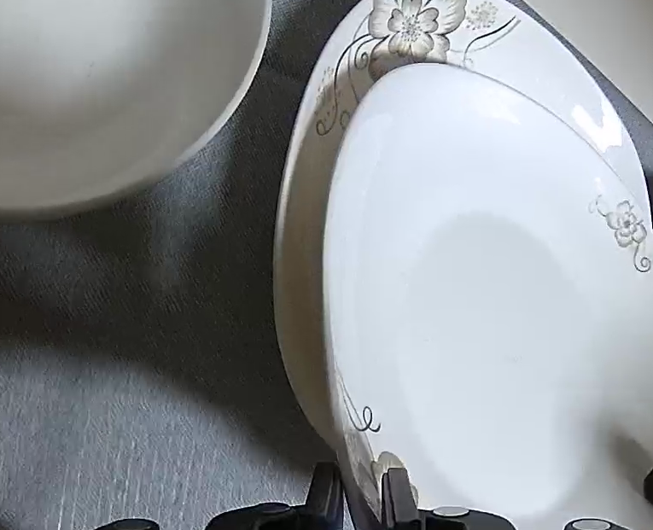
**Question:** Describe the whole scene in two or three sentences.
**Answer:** Two white plates with grey floral decoration overlap on a dark grey fabric surface, and part of a plain white bowl or dish shows at the upper left. The black jaws of a gripper are at the bottom, around the edge of the front plate. Light from one side leaves strong shadows across the cloth.

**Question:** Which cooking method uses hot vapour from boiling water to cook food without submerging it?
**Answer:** Steaming

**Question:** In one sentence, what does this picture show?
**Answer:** A black gripper at the edge of a white, flower-patterned plate that overlaps another one, with a plain white dish nearby on grey cloth.

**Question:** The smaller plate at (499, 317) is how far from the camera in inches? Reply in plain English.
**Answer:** The distance from the camera to the smaller plate at (499, 317) is 9.2 in.

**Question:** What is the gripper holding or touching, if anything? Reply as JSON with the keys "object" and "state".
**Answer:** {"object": "white plate with a floral pattern", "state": "its edge is between the gripper's jaws"}

